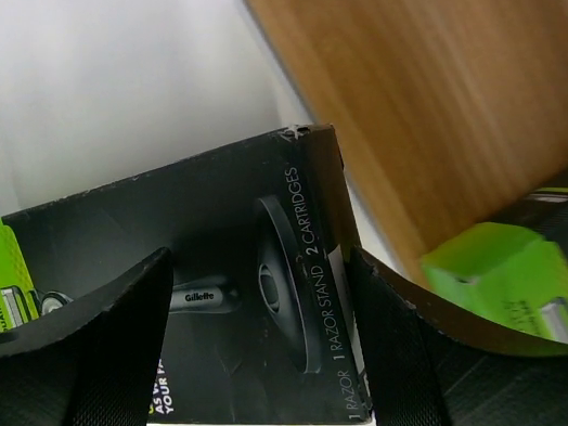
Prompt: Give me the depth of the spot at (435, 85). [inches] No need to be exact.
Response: 10

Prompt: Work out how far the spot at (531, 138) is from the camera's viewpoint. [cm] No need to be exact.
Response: 26

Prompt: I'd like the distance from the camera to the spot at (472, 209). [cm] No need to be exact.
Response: 26

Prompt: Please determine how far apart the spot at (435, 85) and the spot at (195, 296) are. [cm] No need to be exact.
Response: 19

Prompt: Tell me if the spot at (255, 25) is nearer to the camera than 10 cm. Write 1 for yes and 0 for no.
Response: 0

